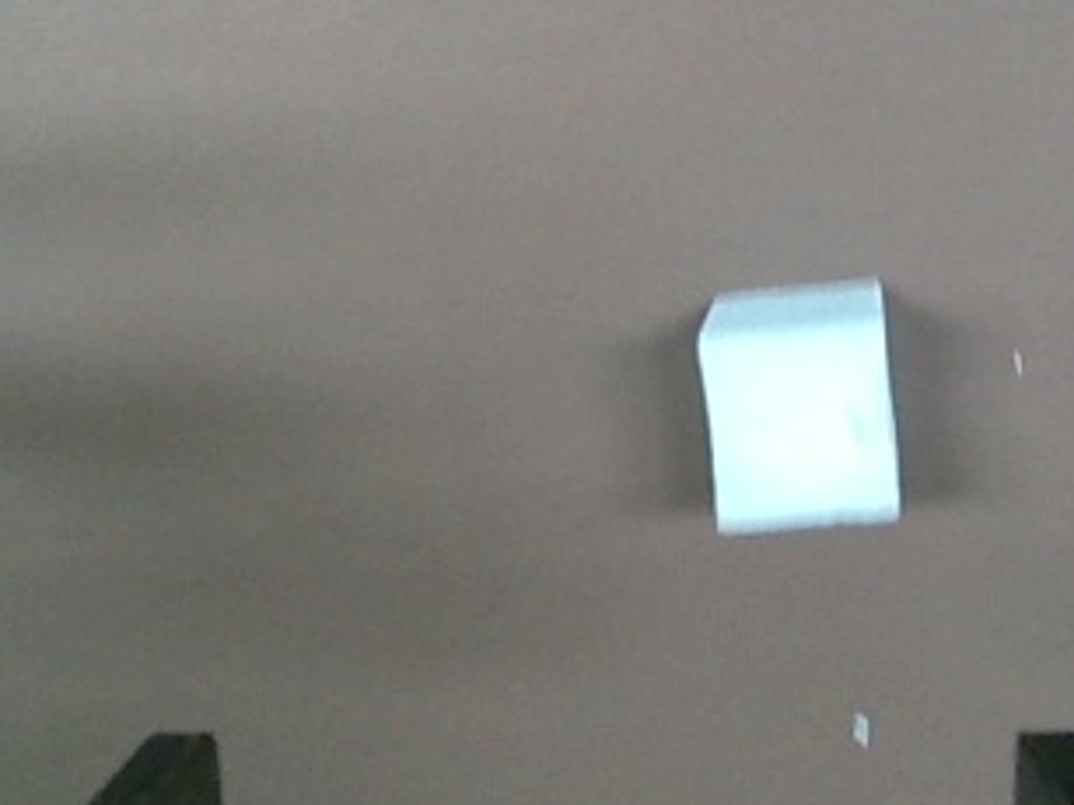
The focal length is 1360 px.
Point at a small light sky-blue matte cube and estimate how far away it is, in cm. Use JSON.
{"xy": [799, 411], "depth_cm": 41.8}
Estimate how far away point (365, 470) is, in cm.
50.0
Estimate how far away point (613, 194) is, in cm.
46.9
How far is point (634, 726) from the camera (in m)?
0.511
